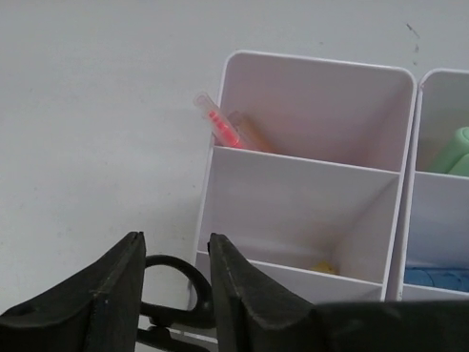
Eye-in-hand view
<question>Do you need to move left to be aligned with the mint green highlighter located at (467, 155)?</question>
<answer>No</answer>
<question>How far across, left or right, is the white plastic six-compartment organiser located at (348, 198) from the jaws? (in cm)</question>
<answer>9.2 to the right</answer>
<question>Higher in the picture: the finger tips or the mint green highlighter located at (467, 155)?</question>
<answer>The mint green highlighter located at (467, 155)</answer>
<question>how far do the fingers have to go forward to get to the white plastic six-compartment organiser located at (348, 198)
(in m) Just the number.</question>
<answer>0.047</answer>
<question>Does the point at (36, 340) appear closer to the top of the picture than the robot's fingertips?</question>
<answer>No</answer>
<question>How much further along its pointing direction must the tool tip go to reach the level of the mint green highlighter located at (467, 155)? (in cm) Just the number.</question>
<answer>4.8</answer>
